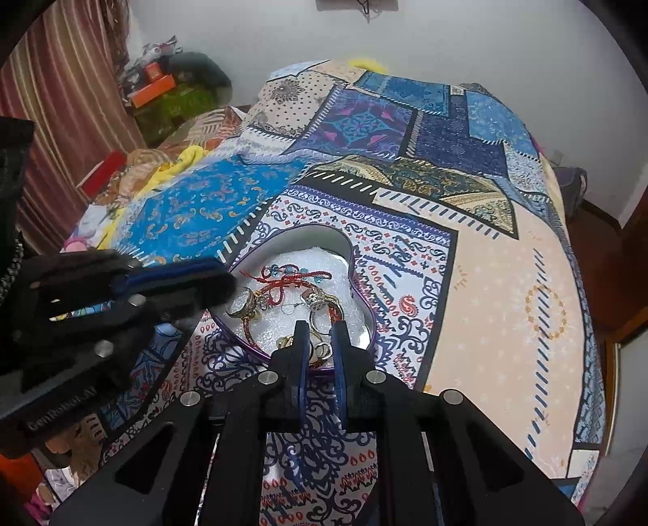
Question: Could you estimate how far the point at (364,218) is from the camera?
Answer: The point at (364,218) sits about 21.8 cm away.

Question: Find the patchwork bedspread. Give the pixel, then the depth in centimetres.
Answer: (486,283), 17.1 cm

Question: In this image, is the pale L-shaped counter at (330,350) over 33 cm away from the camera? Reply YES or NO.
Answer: No pale L-shaped counter in view, so I can't say.

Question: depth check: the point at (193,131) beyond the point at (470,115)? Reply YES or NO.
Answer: YES

